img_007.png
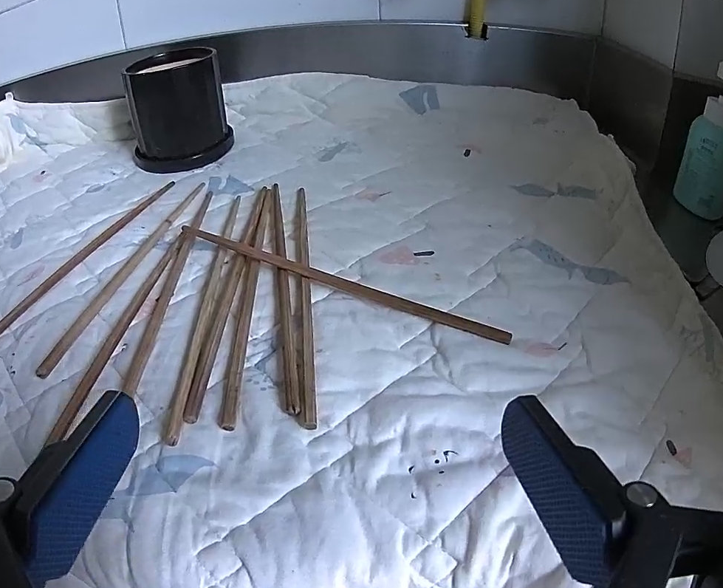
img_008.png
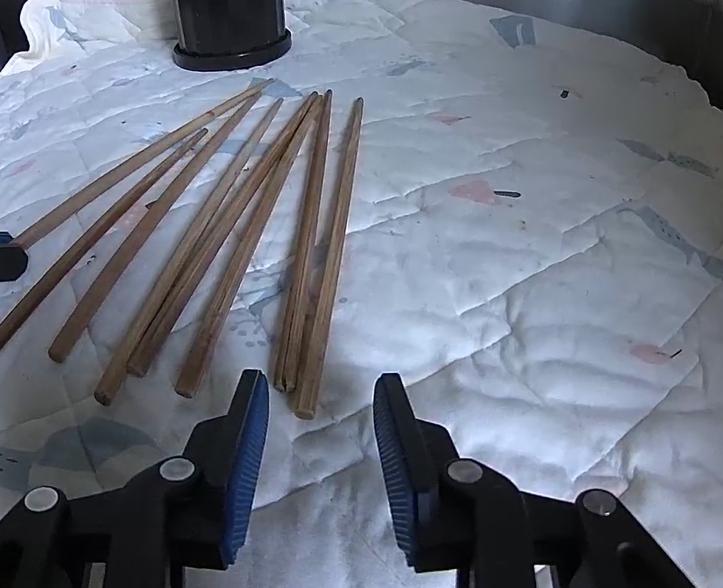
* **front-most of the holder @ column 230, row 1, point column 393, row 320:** point column 393, row 320
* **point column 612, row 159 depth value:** 25.5cm
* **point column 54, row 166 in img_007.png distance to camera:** 45.2cm
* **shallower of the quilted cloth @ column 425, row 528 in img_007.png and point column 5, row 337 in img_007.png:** the quilted cloth @ column 425, row 528 in img_007.png
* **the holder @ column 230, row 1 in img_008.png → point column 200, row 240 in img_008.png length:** 24.5cm
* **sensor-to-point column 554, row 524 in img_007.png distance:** 8.1cm
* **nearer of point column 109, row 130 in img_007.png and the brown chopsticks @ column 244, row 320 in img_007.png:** the brown chopsticks @ column 244, row 320 in img_007.png
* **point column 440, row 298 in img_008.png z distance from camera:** 17.4cm
